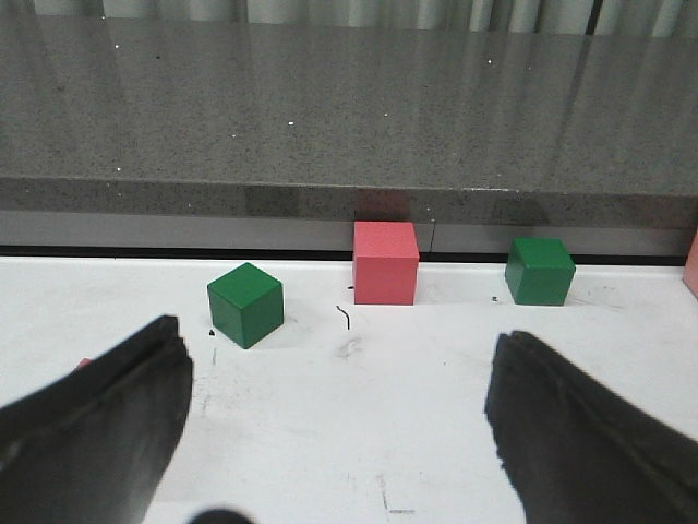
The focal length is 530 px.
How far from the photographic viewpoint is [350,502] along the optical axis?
0.366m

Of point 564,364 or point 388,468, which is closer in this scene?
point 564,364

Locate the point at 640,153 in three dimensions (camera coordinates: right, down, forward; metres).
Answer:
(0.331, -0.096, 0.614)

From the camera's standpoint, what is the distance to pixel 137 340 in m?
0.094

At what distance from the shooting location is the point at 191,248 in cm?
58.6

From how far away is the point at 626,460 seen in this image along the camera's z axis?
7.2cm

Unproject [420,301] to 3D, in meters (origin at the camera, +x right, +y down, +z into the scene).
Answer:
(0.071, 0.064, 0.537)

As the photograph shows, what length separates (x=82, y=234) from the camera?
1.878 feet

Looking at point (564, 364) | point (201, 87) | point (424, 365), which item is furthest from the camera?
point (201, 87)

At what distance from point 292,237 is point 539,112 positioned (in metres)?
0.375

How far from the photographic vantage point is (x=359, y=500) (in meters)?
0.368

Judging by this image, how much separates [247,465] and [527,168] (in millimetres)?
402

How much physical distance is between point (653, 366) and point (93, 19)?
1.070 metres

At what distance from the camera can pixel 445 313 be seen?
0.523 meters

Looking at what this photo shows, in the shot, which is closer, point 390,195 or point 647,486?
point 647,486

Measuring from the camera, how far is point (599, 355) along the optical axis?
48.5 cm

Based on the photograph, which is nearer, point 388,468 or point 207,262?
point 388,468

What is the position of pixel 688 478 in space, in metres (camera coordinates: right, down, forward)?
(0.040, 0.029, 0.064)

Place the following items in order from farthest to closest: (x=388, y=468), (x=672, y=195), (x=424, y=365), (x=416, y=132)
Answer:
1. (x=416, y=132)
2. (x=672, y=195)
3. (x=424, y=365)
4. (x=388, y=468)

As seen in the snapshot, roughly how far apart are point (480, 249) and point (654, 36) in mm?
774

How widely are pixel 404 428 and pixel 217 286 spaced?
19.8cm

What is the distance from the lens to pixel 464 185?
541mm

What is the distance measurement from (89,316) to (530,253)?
42.6cm
